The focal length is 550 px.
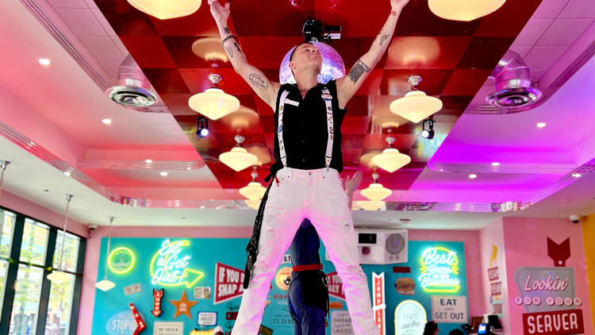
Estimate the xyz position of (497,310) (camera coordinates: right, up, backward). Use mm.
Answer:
(4174, -2996, -11414)

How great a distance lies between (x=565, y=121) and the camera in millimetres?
7621

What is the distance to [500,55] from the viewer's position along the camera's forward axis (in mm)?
5074

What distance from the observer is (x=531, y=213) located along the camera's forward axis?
1072cm

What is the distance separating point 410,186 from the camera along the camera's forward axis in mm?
10156

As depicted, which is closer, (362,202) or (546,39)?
(546,39)

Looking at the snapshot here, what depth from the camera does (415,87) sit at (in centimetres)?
558

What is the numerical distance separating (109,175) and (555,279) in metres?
8.96

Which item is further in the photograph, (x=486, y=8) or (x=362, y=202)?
(x=362, y=202)

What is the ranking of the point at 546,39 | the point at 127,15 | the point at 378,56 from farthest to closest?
the point at 546,39
the point at 127,15
the point at 378,56

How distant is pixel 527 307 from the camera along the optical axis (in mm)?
10633

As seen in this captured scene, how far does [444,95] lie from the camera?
19.6 ft

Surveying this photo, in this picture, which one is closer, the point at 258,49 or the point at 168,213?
the point at 258,49

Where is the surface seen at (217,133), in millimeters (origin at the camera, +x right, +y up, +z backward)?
(-1062, 449, -7266)

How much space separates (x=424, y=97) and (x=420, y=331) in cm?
834

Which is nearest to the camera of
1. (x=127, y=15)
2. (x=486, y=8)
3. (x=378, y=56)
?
(x=378, y=56)

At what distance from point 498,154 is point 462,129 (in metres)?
1.51

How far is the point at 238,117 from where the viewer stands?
6688 mm

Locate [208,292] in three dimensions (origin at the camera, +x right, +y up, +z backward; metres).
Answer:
(-2.01, -2.82, -12.31)

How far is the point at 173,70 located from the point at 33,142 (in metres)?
2.88

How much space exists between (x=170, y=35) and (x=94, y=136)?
467 centimetres

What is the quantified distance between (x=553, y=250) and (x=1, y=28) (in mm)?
10267

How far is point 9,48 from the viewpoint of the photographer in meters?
5.92
